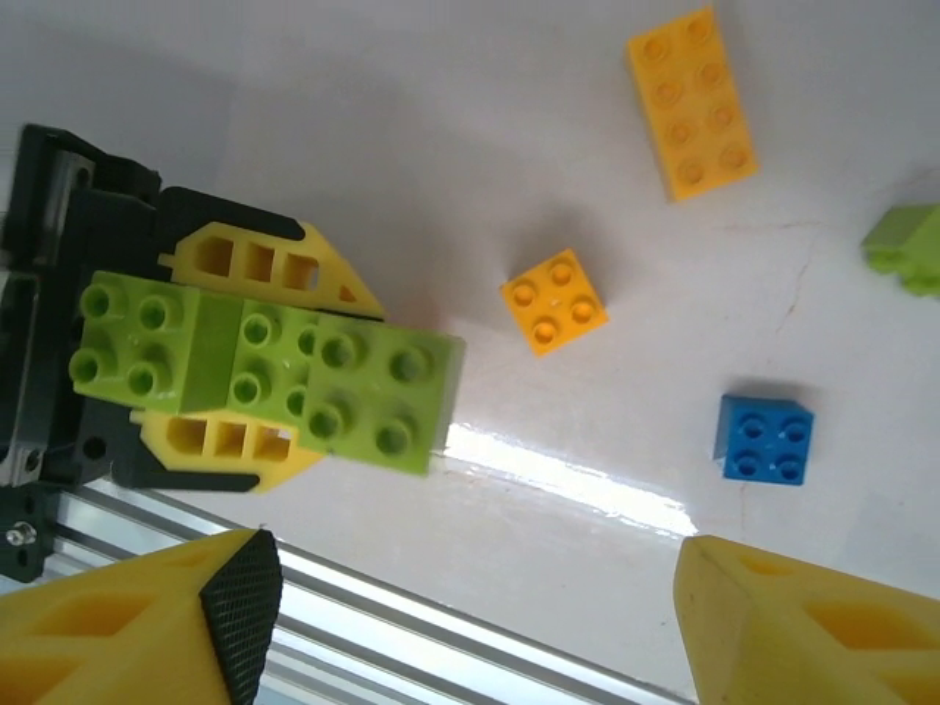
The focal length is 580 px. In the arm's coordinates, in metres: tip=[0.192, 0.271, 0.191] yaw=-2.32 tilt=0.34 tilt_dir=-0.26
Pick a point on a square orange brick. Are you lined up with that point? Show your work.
Square orange brick: pixel (557, 301)
Where the gripper would land: (537, 365)
Error right in the picture: about 0.010 m
Error up in the picture: about 0.032 m
Picture right, in the arm's axes = (cos(yaw), sin(yaw)) = (cos(-2.32), sin(-2.32)) = (-0.681, -0.732)
Picture up, in the arm's axes = (-sin(yaw), cos(yaw)) = (0.732, -0.681)
Move = error right * picture right + error up * picture up = 0.010 * (-0.681, -0.732) + 0.032 * (0.732, -0.681) = (0.017, -0.029) m
Goal = tip + move = (0.192, 0.271) + (0.017, -0.029) = (0.209, 0.242) m
Length of the move = sqrt(0.017^2 + (-0.029)^2) = 0.034 m
Lined up (within 0.02 m)? 0.034 >= 0.02, so no
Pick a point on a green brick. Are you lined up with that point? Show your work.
Green brick: pixel (911, 250)
Where the gripper would land: (537, 365)
Error right in the picture: about 0.132 m
Error up in the picture: about 0.052 m
Picture right, in the arm's axes = (cos(yaw), sin(yaw)) = (cos(-2.32), sin(-2.32)) = (-0.681, -0.732)
Picture up, in the arm's axes = (-sin(yaw), cos(yaw)) = (0.732, -0.681)
Move = error right * picture right + error up * picture up = 0.132 * (-0.681, -0.732) + 0.052 * (0.732, -0.681) = (-0.052, -0.132) m
Goal = tip + move = (0.192, 0.271) + (-0.052, -0.132) = (0.140, 0.139) m
Length of the move = sqrt((-0.052)^2 + (-0.132)^2) = 0.142 m
Lined up (within 0.02 m)? 0.142 >= 0.02, so no
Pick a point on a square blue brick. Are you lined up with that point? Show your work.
Square blue brick: pixel (764, 438)
Where the gripper would land: (537, 365)
Error right in the picture: about 0.094 m
Error up in the picture: about -0.023 m
Picture right, in the arm's axes = (cos(yaw), sin(yaw)) = (cos(-2.32), sin(-2.32)) = (-0.681, -0.732)
Picture up, in the arm's axes = (-sin(yaw), cos(yaw)) = (0.732, -0.681)
Move = error right * picture right + error up * picture up = 0.094 * (-0.681, -0.732) + (-0.023) * (0.732, -0.681) = (-0.081, -0.053) m
Goal = tip + move = (0.192, 0.271) + (-0.081, -0.053) = (0.111, 0.218) m
Length of the move = sqrt((-0.081)^2 + (-0.053)^2) = 0.097 m
Lined up (within 0.02 m)? 0.097 >= 0.02, so no
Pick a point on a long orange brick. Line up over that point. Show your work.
Long orange brick: pixel (693, 103)
Where the gripper would land: (537, 365)
Error right in the picture: about 0.058 m
Error up in the picture: about 0.105 m
Picture right, in the arm's axes = (cos(yaw), sin(yaw)) = (cos(-2.32), sin(-2.32)) = (-0.681, -0.732)
Picture up, in the arm's axes = (-sin(yaw), cos(yaw)) = (0.732, -0.681)
Move = error right * picture right + error up * picture up = 0.058 * (-0.681, -0.732) + 0.105 * (0.732, -0.681) = (0.037, -0.114) m
Goal = tip + move = (0.192, 0.271) + (0.037, -0.114) = (0.229, 0.157) m
Length of the move = sqrt(0.037^2 + (-0.114)^2) = 0.120 m
Lined up to begin with (within 0.02 m)? 0.120 >= 0.02, so no
